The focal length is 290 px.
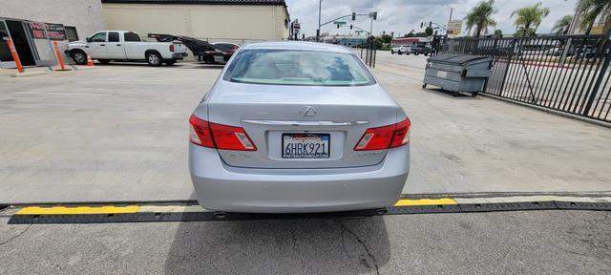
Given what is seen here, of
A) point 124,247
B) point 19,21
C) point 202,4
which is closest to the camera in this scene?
point 124,247

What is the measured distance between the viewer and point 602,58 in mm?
6219

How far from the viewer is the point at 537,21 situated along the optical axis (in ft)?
144

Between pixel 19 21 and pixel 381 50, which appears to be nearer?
pixel 19 21

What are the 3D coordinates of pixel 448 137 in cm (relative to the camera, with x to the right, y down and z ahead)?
(246, 1, 491)

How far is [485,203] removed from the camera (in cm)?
294

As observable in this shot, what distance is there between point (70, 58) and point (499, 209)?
2007 centimetres

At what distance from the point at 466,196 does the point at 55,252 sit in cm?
373

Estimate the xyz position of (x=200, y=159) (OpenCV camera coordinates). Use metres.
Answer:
(-0.70, 0.15, 1.90)

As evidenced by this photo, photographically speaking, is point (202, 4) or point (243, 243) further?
point (202, 4)

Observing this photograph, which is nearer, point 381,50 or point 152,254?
point 152,254

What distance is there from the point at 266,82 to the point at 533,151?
14.4ft

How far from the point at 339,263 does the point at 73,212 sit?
95.6 inches

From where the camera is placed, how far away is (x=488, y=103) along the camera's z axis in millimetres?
8195

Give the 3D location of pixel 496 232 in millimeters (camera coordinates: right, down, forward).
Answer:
(1683, 835, 2510)

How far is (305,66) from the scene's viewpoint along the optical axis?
2684mm

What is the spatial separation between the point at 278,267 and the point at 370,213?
98 centimetres

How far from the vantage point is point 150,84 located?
9695mm

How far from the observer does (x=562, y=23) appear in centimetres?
3659

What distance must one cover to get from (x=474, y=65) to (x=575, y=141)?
13.9 ft

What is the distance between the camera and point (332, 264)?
212cm

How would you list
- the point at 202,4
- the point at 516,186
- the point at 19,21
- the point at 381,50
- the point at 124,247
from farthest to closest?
the point at 381,50, the point at 202,4, the point at 19,21, the point at 516,186, the point at 124,247

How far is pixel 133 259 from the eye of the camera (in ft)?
6.88
